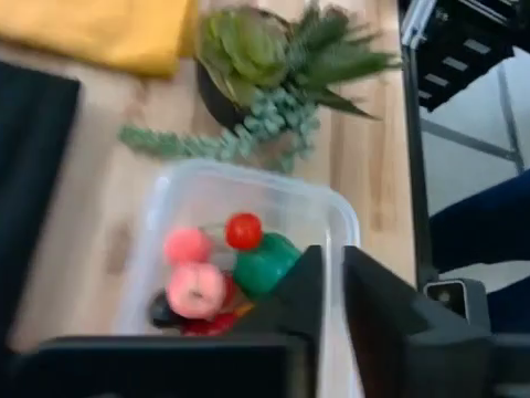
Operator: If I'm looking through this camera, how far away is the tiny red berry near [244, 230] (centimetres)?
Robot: 22.4
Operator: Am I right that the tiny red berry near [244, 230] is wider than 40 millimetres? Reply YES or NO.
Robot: NO
